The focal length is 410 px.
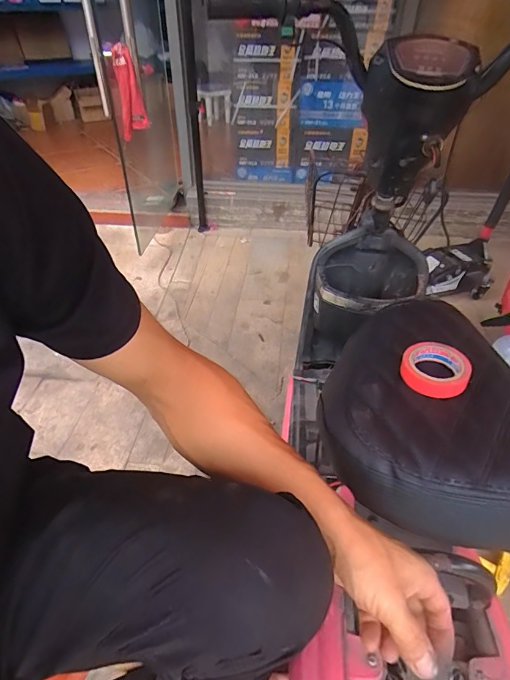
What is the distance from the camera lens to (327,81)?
63.69 inches

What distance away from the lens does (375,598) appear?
30.4 centimetres

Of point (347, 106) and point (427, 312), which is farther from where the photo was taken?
point (347, 106)

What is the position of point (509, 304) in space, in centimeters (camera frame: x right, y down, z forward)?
(100.5, -14.1, 163.2)

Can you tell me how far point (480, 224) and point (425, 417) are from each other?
2.04 m

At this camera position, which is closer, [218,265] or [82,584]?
[82,584]

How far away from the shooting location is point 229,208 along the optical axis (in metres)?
1.97

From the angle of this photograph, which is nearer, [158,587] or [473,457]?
[158,587]

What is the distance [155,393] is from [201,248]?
1.62 metres

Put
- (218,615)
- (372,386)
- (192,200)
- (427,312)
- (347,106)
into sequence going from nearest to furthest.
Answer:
(218,615) < (372,386) < (427,312) < (347,106) < (192,200)

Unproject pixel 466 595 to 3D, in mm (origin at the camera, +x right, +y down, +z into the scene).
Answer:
(215, 259, 420)

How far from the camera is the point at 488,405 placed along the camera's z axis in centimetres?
34.6

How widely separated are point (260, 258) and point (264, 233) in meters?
0.18

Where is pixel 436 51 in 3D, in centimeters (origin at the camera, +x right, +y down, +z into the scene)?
(25.9, -41.2, 59.0)

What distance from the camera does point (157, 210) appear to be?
197.4 centimetres

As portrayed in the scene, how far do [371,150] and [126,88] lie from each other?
1.01 metres

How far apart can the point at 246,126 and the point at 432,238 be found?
3.522ft

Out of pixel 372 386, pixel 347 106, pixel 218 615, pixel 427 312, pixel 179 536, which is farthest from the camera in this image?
pixel 347 106

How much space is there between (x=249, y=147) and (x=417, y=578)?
1.84m

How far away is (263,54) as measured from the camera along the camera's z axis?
1.53 metres

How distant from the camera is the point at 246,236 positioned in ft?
6.45

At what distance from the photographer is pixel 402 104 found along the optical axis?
0.60 m

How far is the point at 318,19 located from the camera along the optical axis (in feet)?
4.57
